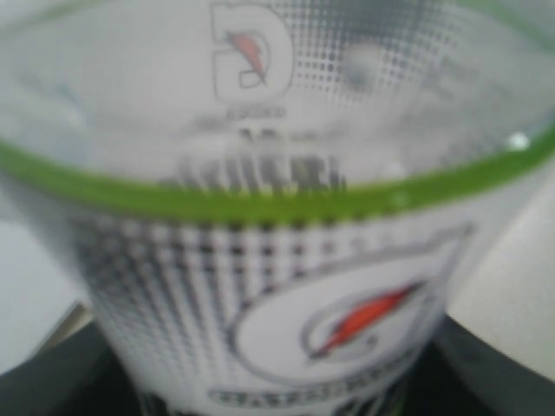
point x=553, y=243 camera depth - 20.2 centimeters
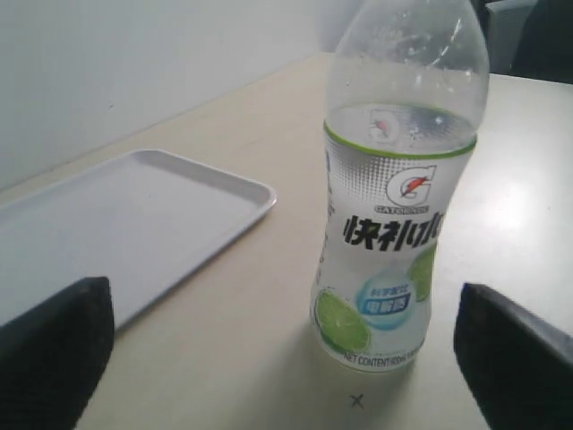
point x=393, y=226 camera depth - 19.6 centimeters
